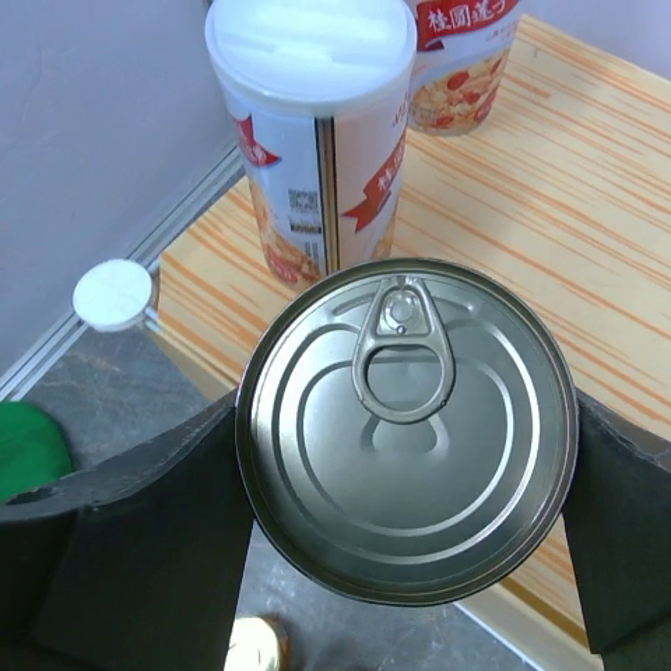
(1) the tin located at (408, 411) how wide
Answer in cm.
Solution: About 7.2 cm, judging by the image.
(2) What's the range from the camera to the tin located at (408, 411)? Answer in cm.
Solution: Around 11.2 cm.
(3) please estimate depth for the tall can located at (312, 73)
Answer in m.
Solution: 0.161 m or so.
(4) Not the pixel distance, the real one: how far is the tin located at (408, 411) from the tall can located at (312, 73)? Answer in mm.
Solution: Straight line: 109 mm.
